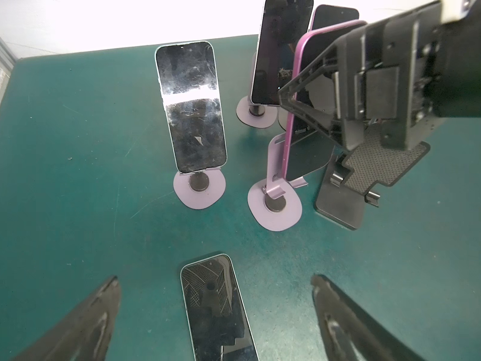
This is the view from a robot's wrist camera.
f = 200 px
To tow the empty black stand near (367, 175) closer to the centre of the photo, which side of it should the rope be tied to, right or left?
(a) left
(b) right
a
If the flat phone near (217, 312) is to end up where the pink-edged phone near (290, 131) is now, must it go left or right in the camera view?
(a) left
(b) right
b
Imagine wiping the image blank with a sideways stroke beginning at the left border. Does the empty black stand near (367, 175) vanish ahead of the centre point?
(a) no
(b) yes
a
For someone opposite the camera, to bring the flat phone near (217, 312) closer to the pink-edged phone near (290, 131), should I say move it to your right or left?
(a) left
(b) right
a
